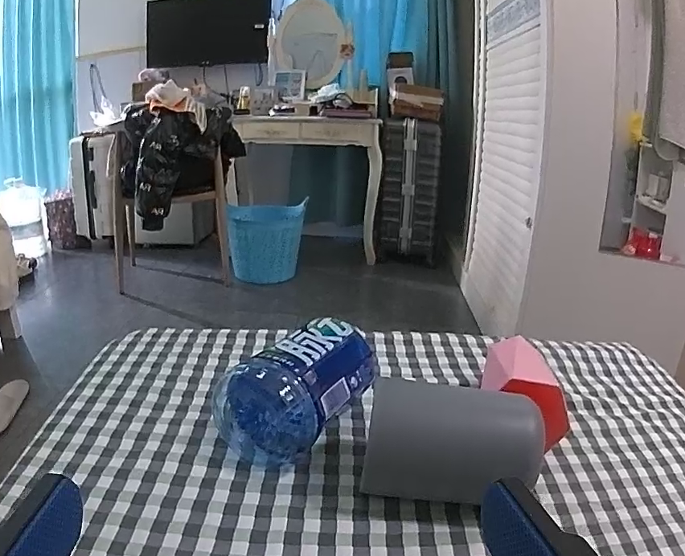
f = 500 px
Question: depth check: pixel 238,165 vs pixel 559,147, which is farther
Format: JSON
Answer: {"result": "pixel 238,165"}

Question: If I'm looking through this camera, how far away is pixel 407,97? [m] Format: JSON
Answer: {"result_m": 2.24}

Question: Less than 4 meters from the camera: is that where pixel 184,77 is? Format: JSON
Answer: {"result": true}

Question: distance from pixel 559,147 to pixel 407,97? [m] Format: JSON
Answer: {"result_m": 1.24}

